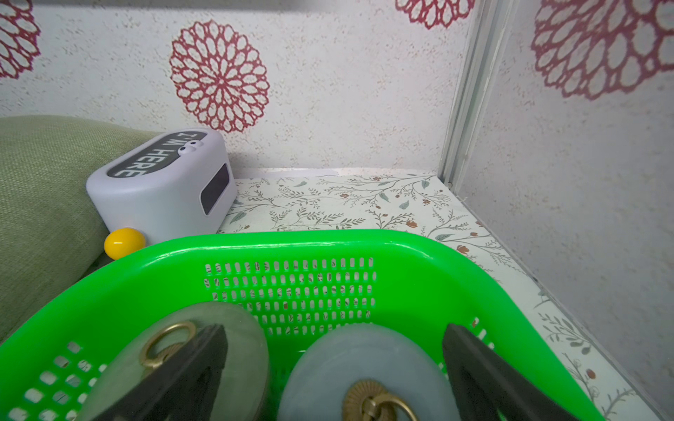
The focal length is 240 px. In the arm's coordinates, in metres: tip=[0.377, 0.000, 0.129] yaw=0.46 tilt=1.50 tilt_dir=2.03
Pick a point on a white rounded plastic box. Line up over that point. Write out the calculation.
White rounded plastic box: at (157, 196)
Where the gripper would land: (336, 374)
Error right in the picture ≈ -0.181 m
Error up in the picture ≈ 0.152 m
Picture right, in the arm's axes = (cos(yaw), sin(yaw)) = (cos(0.46), sin(0.46)) = (0.896, 0.444)
Picture up, in the arm's axes = (-sin(yaw), cos(yaw)) = (-0.444, 0.896)
Move = error right × picture right + error up × picture up = -0.181 × (0.896, 0.444) + 0.152 × (-0.444, 0.896) = (-0.230, 0.056) m
Target = tip + move = (0.377, 0.000) + (-0.230, 0.056) = (0.147, 0.056) m
Distance to move = √((-0.230)² + 0.056²) = 0.237 m
Lined up already (within 0.02 m)? 0.237 ≥ 0.02, so no
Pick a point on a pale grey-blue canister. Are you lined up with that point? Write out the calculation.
Pale grey-blue canister: at (365, 364)
Where the gripper would land: (336, 374)
Error right in the picture ≈ 0.013 m
Error up in the picture ≈ 0.005 m
Picture right, in the arm's axes = (cos(yaw), sin(yaw)) = (cos(0.46), sin(0.46)) = (0.896, 0.444)
Picture up, in the arm's axes = (-sin(yaw), cos(yaw)) = (-0.444, 0.896)
Move = error right × picture right + error up × picture up = 0.013 × (0.896, 0.444) + 0.005 × (-0.444, 0.896) = (0.009, 0.010) m
Target = tip + move = (0.377, 0.000) + (0.009, 0.010) = (0.386, 0.010) m
Distance to move = √(0.009² + 0.010²) = 0.013 m
Lined up (within 0.02 m)? 0.013 < 0.02, so yes
